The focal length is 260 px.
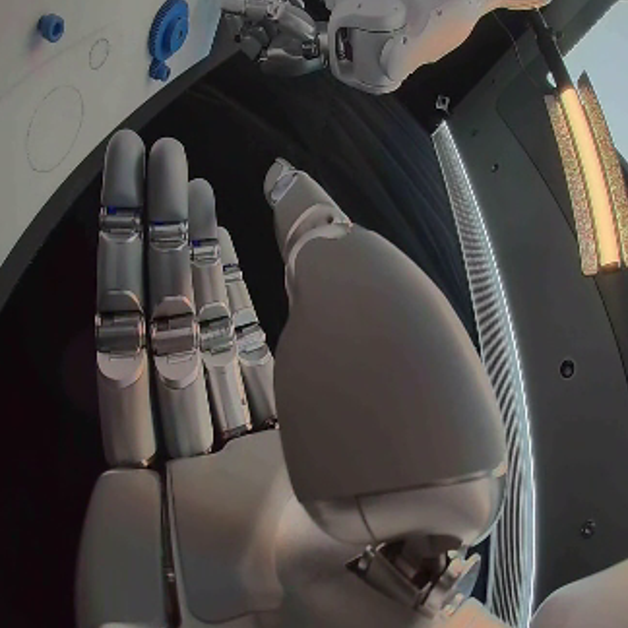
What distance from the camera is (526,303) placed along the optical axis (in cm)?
126.5

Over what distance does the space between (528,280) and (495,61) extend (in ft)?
6.978

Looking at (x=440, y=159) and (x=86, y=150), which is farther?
(x=440, y=159)

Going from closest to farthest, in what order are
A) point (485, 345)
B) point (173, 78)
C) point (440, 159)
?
point (173, 78)
point (485, 345)
point (440, 159)

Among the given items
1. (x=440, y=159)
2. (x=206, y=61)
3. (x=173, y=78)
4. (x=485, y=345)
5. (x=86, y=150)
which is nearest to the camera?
(x=86, y=150)

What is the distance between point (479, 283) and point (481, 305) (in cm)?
13.8

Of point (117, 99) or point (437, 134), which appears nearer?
point (117, 99)

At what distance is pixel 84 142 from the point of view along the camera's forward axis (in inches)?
6.69

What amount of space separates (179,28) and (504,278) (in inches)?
74.16

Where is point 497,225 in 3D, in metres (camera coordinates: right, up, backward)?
(1.354, 0.479, -1.606)

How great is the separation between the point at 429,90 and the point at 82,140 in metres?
3.266

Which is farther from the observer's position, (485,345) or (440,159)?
(440,159)

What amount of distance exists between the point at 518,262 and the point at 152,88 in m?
1.907

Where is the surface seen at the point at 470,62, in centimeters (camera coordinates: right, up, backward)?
(172.4, 207.6, -197.1)

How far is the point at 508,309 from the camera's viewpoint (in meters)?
1.368

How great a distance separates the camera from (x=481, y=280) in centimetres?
159.1

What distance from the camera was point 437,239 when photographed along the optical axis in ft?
5.270

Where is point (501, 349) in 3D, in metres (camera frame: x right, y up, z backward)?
(1.089, -0.193, -1.310)

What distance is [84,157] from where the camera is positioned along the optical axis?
19.1cm

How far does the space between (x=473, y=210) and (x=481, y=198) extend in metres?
0.116

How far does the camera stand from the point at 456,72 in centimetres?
211.0

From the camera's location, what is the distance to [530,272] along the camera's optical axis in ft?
4.207

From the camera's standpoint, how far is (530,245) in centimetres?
131.6
